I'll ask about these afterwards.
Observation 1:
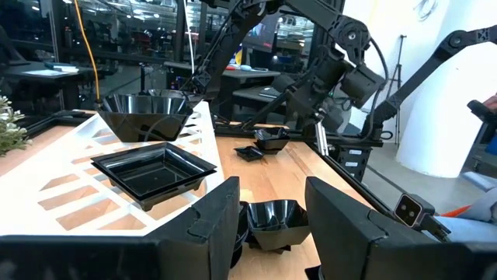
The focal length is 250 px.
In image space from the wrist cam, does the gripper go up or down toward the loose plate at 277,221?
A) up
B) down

B

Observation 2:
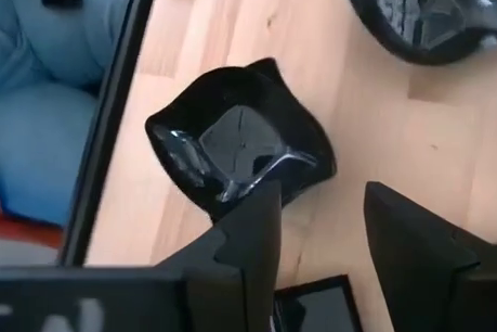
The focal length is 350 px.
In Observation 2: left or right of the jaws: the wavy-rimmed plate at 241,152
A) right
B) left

B

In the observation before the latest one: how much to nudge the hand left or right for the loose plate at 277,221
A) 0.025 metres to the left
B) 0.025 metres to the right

B

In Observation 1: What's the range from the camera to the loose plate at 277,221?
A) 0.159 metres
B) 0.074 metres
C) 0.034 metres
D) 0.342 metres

D

